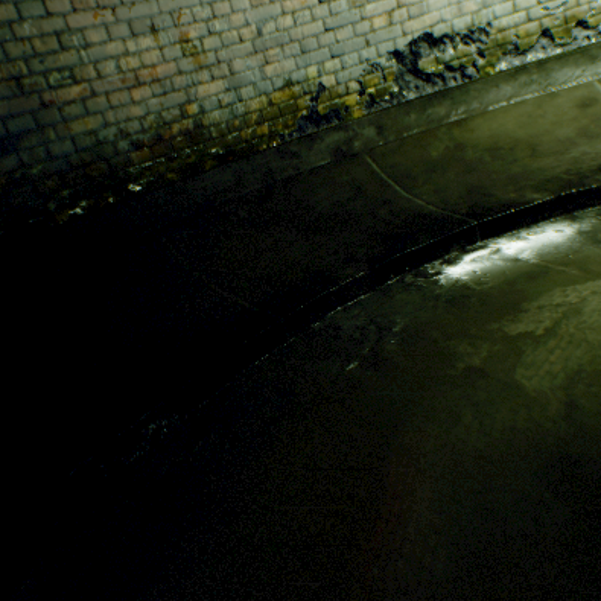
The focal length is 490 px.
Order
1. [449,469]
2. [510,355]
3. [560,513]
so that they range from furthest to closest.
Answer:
[510,355], [449,469], [560,513]

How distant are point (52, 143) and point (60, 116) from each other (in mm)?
172

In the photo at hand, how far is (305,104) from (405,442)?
298 cm

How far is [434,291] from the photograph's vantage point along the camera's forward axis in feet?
7.52

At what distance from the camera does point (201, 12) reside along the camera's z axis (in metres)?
3.24

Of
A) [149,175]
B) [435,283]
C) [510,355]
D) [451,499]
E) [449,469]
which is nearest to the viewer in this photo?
[451,499]

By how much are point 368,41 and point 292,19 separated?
0.60 meters

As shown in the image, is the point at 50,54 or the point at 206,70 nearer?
the point at 50,54

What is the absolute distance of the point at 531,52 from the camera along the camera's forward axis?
3791 mm

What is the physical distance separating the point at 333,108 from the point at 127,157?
1.64 m

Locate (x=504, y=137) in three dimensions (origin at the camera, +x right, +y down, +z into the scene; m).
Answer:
(1.42, -1.15, 3.55)

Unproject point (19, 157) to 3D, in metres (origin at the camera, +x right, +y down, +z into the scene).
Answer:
(-1.61, -0.82, 2.67)

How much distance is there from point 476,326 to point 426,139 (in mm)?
2248

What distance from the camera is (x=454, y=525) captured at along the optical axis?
44.5 inches

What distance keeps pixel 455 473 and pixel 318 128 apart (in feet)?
10.2

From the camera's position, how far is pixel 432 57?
3805 mm

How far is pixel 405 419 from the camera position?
1.51 metres

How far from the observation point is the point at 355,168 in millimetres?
3614

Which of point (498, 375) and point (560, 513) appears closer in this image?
point (560, 513)

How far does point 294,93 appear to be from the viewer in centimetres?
365

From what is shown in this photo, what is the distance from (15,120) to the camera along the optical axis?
265 cm

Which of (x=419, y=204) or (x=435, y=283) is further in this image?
(x=419, y=204)

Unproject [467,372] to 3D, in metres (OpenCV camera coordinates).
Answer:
(0.55, 0.24, 1.65)
